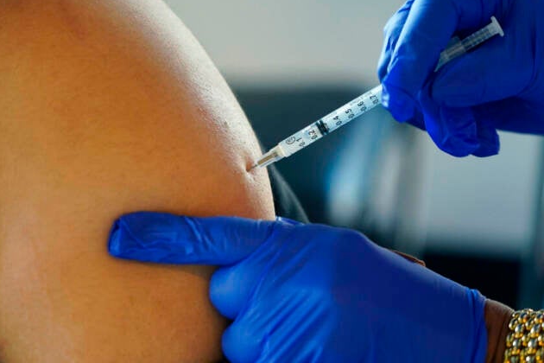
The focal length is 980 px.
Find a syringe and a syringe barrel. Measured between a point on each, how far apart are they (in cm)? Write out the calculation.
Syringe: pixel (367, 102), depth: about 37.2 cm
Syringe barrel: pixel (332, 122), depth: about 37.1 cm
Difference across the image: about 1.6 cm
Depth difference = 37.2 - 37.1 = 0.1 cm
Straight-line distance = sqrt(difference across the image^2 + depth difference^2) = sqrt(1.6^2 + 0.1^2) = 1.6 cm
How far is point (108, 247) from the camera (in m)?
0.304
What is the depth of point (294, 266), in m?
0.327
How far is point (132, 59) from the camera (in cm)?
32.5
